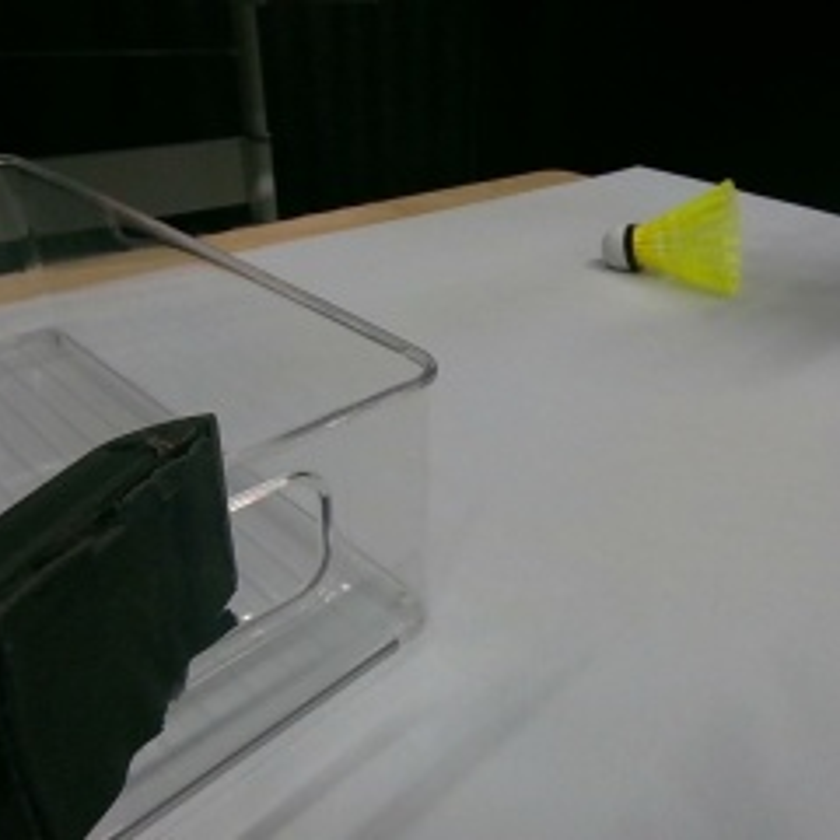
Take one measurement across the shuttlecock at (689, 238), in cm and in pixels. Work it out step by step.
Actual span ≈ 8.2 cm
Edge pixels: (603, 238), (740, 238)
Apparent span = 740 − 603 = 137 px
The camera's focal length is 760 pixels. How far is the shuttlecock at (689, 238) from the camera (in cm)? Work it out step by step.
Depth = focal length × actual span ÷ apparent span = 760 × 8.2 ÷ 137 = 45.5 cm
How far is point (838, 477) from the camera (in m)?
0.288
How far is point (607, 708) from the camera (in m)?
0.190
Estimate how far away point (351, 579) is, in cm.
17.6
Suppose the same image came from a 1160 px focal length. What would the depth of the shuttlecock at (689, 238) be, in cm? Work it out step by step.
Depth = focal length × actual span ÷ apparent span = 1160 × 8.2 ÷ 137 = 69.4 cm
